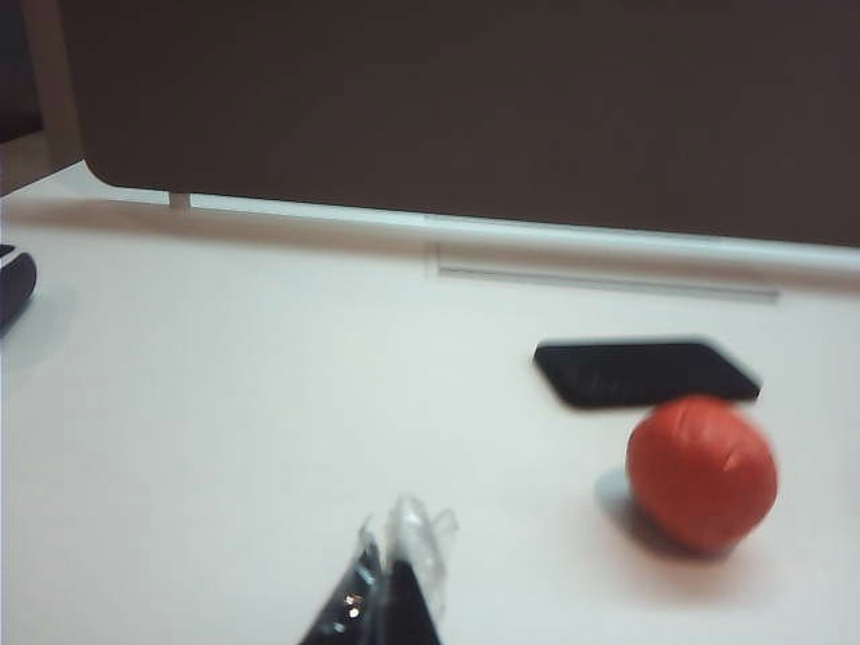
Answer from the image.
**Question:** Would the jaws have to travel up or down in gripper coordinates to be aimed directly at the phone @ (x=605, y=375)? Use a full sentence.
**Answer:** In the end effector's frame, pointing straight at the phone @ (x=605, y=375) requires the gripper to move down.

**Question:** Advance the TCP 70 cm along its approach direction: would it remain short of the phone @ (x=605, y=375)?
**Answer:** No

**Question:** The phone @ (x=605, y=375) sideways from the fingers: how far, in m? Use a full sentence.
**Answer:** Centering the tool tip on the phone @ (x=605, y=375) calls for a sideways translation of 0.131 m right.

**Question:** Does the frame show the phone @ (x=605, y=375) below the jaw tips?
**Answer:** No.

